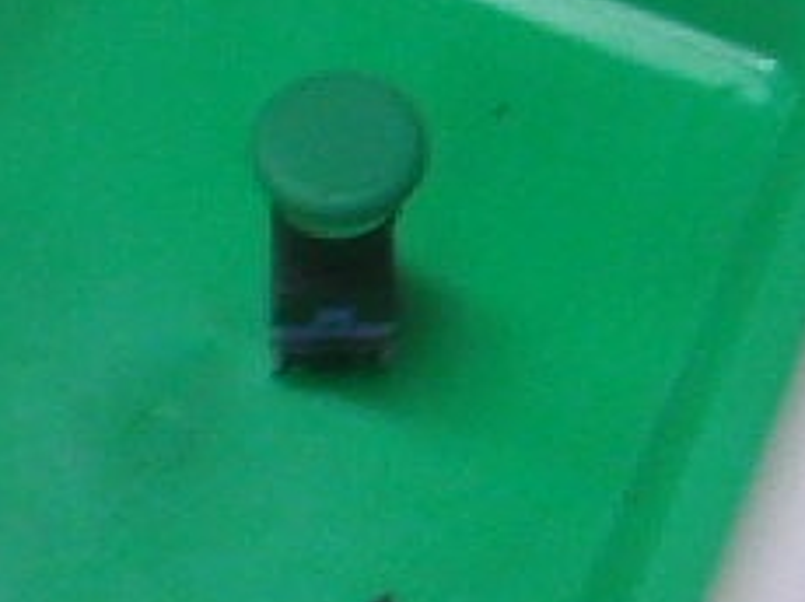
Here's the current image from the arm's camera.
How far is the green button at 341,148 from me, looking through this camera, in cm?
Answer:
36.3 cm
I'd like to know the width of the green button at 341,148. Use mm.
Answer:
35 mm
